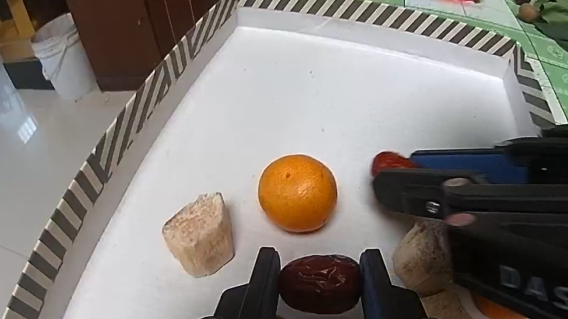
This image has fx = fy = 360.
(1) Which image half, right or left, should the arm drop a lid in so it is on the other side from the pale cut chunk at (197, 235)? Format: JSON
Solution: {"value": "right"}
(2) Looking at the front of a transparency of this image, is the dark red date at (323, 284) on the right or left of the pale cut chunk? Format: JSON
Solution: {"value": "right"}
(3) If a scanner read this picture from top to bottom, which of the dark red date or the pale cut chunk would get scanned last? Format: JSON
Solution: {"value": "the dark red date"}
